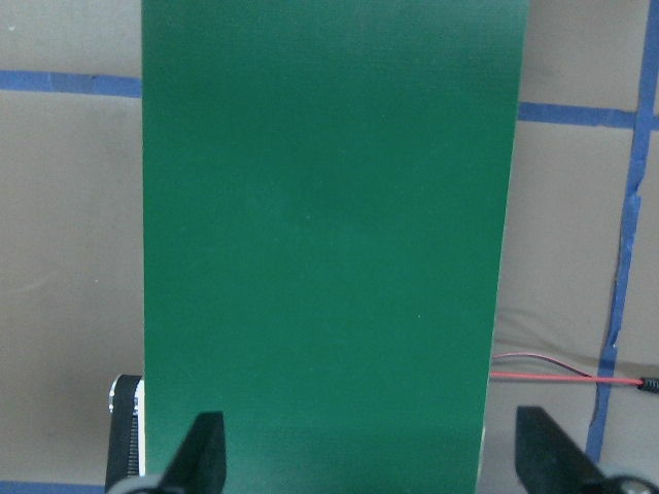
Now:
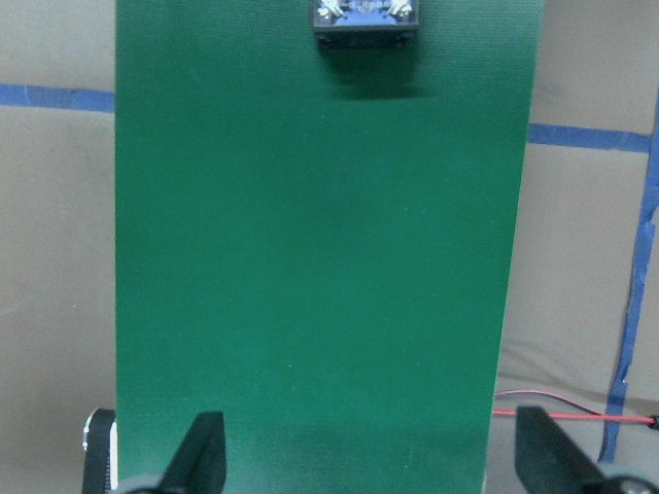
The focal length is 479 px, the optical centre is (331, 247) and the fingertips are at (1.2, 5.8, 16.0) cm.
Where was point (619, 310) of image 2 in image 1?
[608, 278]
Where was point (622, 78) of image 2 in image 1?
[607, 59]
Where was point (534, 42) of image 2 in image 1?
[522, 33]
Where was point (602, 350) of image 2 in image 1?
[593, 316]
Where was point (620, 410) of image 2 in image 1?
[611, 373]
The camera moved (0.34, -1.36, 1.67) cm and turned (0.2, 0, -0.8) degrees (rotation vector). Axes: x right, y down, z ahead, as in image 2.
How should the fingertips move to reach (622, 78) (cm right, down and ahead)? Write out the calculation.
In image 1: (607, 59)
Lens distortion: small
Corrected for the turn = (607, 59) rotated by (-0.2, 0, 0.8) degrees = (609, 65)
Shift in x = 609 - 622 = -13 px
Pixels from centre = 609 - 331 = 278 px
Depth = (focal length * move right - pixels from centre * move ahead) / shift = (479 * 0.34 - 278 * 1.67) / (-13) = (162.86 - 464.26) / (-13) = -301.4 / (-13) = 23.2 cm
Right of the camera = (x - centre x) * depth / focal length = (622 - 331) * 23.2 / 479 = 14.1 cm
Down from the camera = (y - centre y) * depth / focal length = (78 - 247) * 23.2 / 479 = -8.2 cm
From the fingertips = (right, down, depth) - fingertips = (14.1, -8.2, 23.2) - (1.2, 5.8, 16.0) = (12.9, -14.0, 7.2) cm
Is that point where the fingertips would close? no
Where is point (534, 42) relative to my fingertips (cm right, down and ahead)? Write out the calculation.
In image 1: (522, 33)
Lens distortion: small
Corrected for the turn = (522, 33) rotated by (-0.2, 0, 0.8) degrees = (525, 38)
Shift in x = 525 - 534 = -9 px, too small to triangulate
Depth: about 16.8 cm
Right of the camera = (x - centre x) * depth / focal length = (534 - 331) * 16.8 / 479 = 7.1 cm
Down from the camera = (y - centre y) * depth / focal length = (42 - 247) * 16.8 / 479 = -7.2 cm
From the fingertips = (right, down, depth) - fingertips = (7.1, -7.2, 16.8) - (1.2, 5.8, 16.0) = (5.9, -13.0, 0.8) cm
Is that point where the fingertips would close? no
